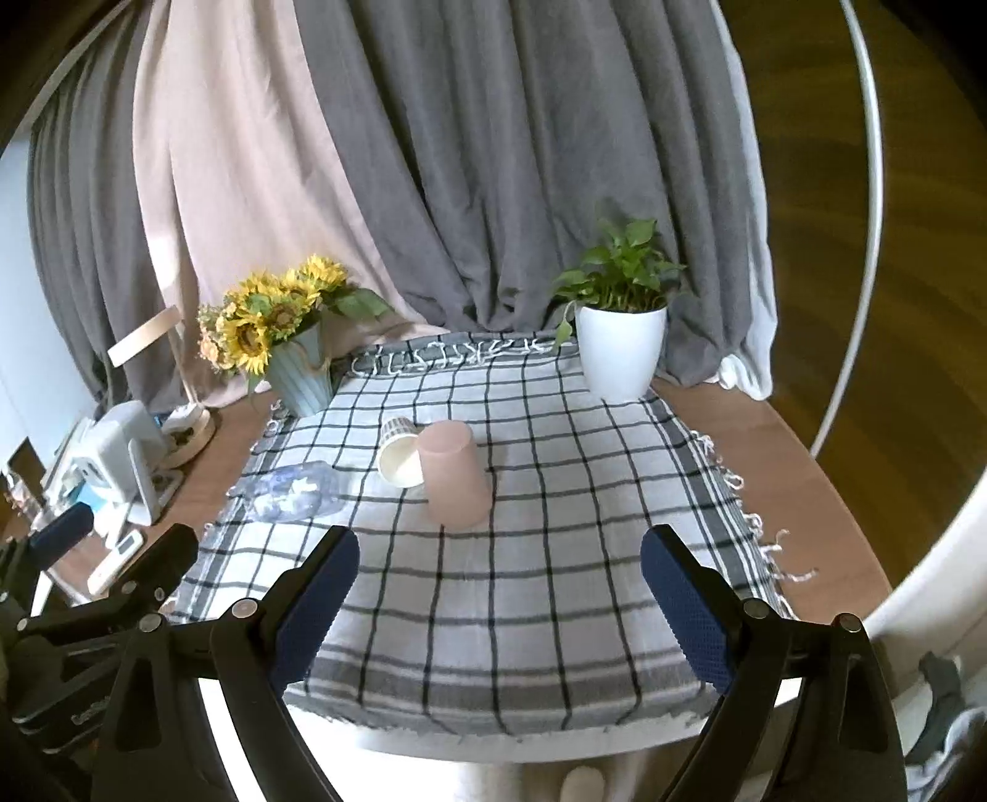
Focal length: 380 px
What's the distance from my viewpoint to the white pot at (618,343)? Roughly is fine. about 20 inches
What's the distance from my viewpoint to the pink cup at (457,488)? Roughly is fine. about 15 inches
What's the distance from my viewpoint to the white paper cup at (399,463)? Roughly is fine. about 18 inches
